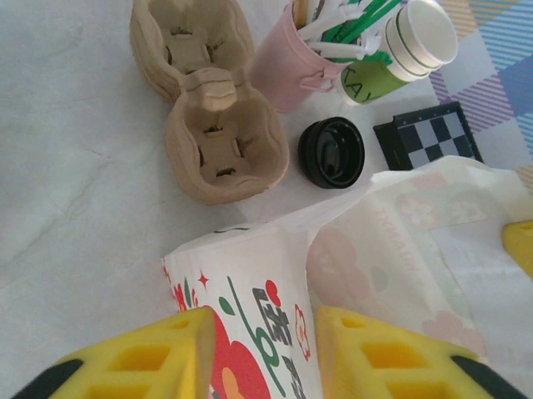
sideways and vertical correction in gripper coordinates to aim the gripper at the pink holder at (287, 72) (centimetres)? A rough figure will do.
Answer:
Right 3 cm, up 4 cm.
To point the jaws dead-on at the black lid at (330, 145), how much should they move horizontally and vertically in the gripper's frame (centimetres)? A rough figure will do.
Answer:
Right 9 cm, down 5 cm.
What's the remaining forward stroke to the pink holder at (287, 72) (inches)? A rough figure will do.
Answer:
13 in.
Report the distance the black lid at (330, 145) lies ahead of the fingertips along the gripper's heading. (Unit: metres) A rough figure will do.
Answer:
0.34 m.
